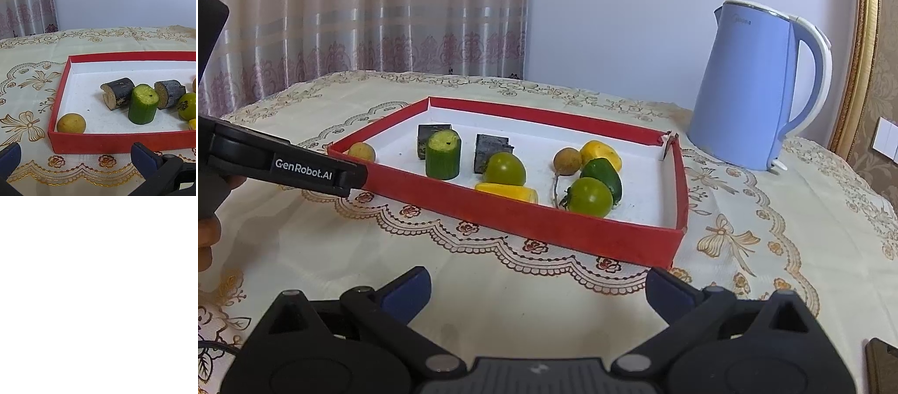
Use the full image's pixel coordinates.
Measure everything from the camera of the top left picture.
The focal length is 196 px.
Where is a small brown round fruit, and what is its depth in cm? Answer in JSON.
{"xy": [71, 123], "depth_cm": 20.7}
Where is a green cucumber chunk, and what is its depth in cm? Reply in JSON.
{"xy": [143, 104], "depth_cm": 21.2}
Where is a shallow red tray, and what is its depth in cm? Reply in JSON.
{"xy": [156, 142], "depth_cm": 18.1}
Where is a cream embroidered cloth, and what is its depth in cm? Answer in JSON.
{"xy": [15, 91], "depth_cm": 32.4}
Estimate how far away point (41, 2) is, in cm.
120.6
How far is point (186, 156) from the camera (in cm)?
18.1
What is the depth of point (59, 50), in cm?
45.5
